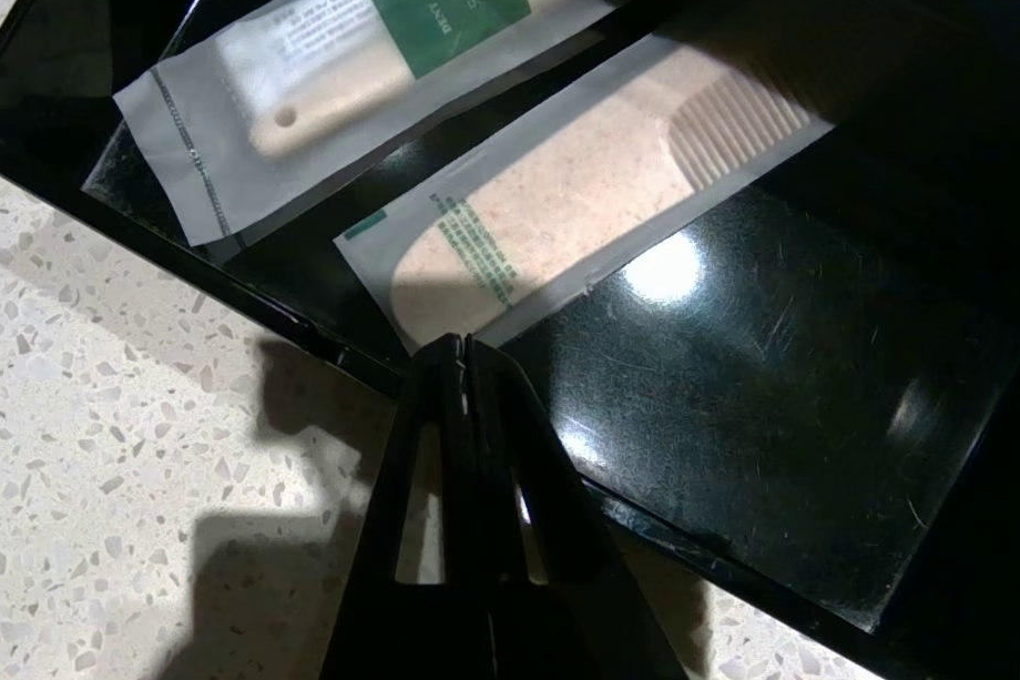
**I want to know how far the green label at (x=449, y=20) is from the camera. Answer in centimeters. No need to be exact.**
Roughly 14 cm.

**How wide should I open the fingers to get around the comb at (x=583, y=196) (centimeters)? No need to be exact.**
The comb at (x=583, y=196): about 4 cm.

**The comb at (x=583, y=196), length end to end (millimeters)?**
About 88 mm.

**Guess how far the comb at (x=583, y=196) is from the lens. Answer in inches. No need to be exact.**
I'd estimate 6 in.

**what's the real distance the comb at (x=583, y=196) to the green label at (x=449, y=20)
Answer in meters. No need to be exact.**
About 0.04 m, straight-line.

